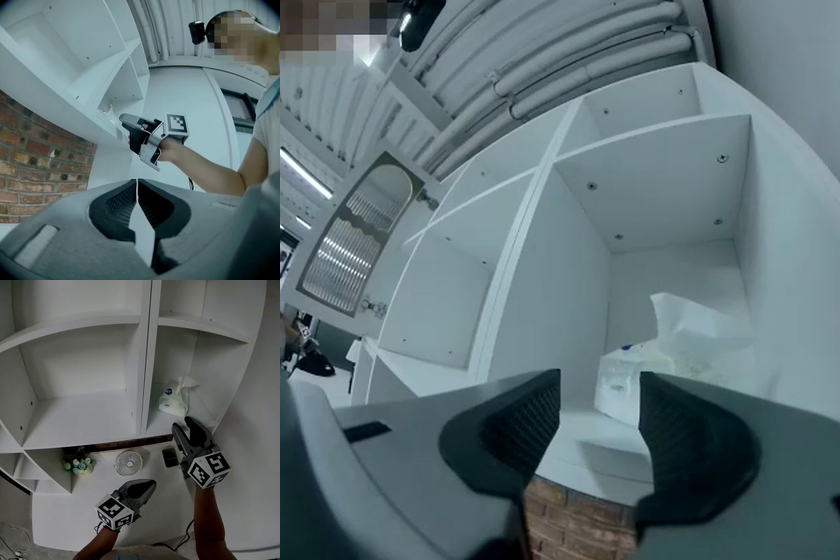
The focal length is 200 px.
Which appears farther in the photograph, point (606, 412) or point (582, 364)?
point (582, 364)

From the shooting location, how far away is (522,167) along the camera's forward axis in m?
0.64

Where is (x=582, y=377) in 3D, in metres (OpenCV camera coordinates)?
(0.030, 0.145, 0.283)

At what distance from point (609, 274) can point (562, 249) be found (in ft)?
0.58

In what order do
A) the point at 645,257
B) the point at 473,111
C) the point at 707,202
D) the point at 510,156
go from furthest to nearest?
the point at 473,111
the point at 510,156
the point at 645,257
the point at 707,202

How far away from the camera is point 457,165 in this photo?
142.1 centimetres

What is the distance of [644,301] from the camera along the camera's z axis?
35.6cm

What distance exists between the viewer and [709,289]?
0.29 m

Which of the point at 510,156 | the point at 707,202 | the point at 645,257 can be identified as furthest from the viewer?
the point at 510,156

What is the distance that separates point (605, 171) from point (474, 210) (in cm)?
27.5

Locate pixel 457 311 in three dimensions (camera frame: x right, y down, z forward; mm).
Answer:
(-294, 90, 560)

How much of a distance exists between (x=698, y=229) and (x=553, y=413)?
1.192ft

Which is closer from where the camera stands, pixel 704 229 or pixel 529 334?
pixel 529 334

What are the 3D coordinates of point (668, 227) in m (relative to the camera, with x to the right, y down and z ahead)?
(0.192, -0.095, 0.322)

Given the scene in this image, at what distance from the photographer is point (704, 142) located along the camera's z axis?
17.1cm

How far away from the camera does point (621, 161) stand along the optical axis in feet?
0.76

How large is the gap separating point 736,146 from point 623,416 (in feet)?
1.04

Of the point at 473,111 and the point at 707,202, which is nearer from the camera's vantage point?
the point at 707,202

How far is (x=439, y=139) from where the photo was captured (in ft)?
3.91

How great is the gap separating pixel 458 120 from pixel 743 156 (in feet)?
4.97

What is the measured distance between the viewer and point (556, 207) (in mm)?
262

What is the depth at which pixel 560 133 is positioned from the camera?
0.32m

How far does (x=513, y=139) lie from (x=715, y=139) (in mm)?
567
